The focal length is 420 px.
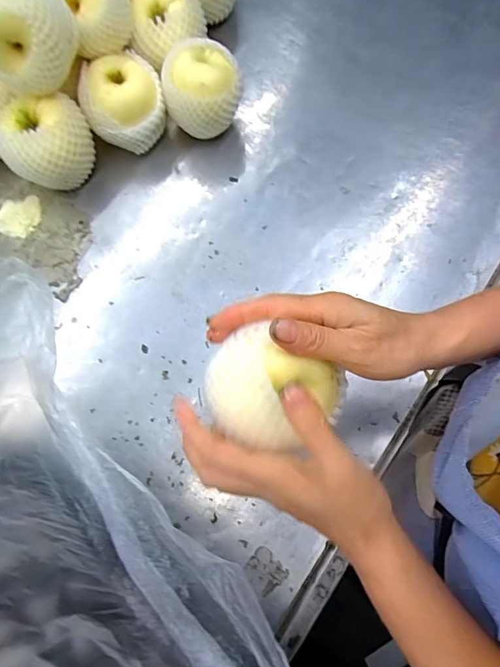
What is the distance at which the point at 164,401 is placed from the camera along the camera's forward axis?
472 mm

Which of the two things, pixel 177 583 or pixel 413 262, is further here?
pixel 413 262

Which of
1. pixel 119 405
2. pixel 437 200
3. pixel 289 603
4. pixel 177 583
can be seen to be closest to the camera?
pixel 177 583

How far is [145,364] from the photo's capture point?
1.590 feet

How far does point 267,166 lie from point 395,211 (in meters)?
0.173

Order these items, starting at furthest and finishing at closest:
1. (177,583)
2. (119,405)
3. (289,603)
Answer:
(119,405), (289,603), (177,583)

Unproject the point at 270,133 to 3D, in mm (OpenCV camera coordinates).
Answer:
(28, -262, 572)

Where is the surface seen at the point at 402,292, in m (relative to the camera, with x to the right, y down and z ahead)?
(0.180, -0.047, 0.503)

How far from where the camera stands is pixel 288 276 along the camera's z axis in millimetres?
511

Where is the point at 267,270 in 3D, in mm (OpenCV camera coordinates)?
(20, -74, 513)

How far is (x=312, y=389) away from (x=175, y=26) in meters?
0.486

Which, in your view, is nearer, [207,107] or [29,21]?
[29,21]

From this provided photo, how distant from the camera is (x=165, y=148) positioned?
1.863ft

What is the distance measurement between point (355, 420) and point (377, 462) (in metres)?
0.051

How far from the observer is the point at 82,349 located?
0.490 meters

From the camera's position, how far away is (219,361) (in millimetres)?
272

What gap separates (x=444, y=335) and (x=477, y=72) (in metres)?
0.508

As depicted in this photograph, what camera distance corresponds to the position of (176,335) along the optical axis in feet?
1.627

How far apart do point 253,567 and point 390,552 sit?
0.239m

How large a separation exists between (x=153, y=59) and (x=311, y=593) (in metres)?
0.627

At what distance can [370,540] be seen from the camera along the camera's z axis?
0.757ft

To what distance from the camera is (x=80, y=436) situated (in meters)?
0.288

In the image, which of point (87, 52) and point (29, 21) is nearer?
point (29, 21)
